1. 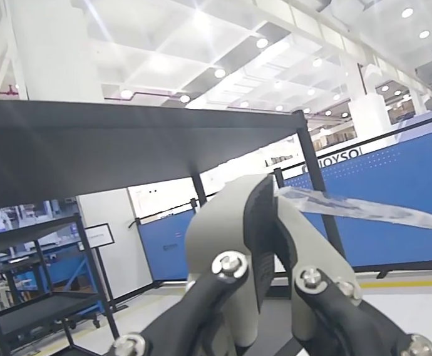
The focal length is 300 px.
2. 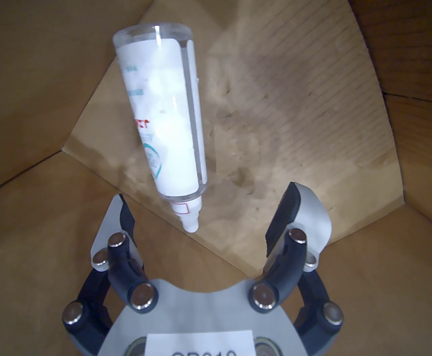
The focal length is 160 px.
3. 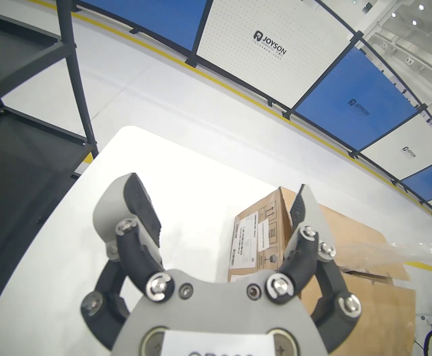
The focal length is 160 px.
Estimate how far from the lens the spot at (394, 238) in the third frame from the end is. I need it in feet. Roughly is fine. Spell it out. seven feet
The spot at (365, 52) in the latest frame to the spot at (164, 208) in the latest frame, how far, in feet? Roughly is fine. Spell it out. nine feet
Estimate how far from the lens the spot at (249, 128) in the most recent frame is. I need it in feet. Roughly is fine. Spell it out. six feet
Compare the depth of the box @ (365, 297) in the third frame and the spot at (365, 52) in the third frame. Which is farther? the spot at (365, 52) in the third frame
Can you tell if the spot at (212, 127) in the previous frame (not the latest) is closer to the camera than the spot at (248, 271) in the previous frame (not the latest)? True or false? true
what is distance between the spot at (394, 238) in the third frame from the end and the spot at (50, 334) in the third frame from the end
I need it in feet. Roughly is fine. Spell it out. twelve feet
